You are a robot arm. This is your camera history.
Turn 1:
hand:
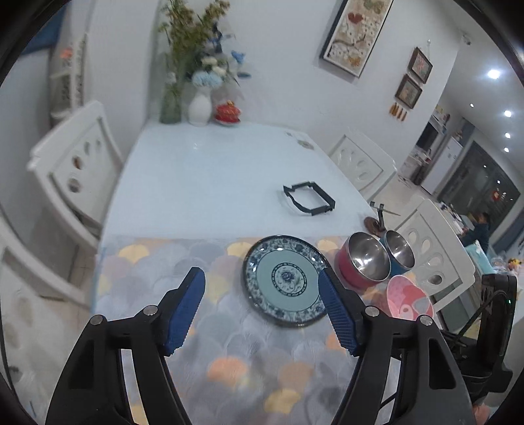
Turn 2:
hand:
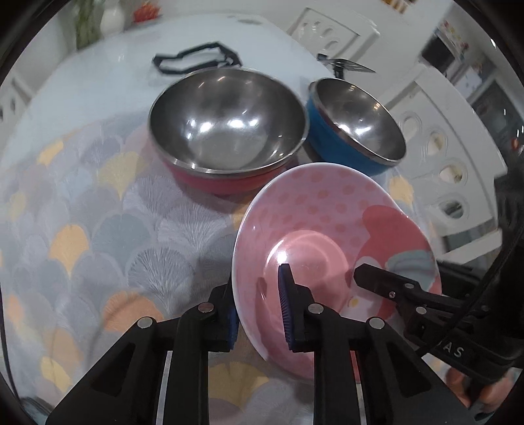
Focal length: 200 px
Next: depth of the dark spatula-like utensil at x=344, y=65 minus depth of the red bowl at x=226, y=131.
approximately 2.7 in

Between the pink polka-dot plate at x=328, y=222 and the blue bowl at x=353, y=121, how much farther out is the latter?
approximately 1.5 in

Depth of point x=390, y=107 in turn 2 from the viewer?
approximately 12.1 in

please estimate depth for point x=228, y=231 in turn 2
approximately 6.3 in

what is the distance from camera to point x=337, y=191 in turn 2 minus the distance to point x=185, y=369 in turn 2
approximately 3.7 in

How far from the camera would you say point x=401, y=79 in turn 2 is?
approximately 10.0 in

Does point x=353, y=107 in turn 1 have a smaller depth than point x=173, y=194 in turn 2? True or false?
false

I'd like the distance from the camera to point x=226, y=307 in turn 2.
approximately 3.1 in

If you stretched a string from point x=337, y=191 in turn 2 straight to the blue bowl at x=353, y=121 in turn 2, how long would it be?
approximately 4.8 in

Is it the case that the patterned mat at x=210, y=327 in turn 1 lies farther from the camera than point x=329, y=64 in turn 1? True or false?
false

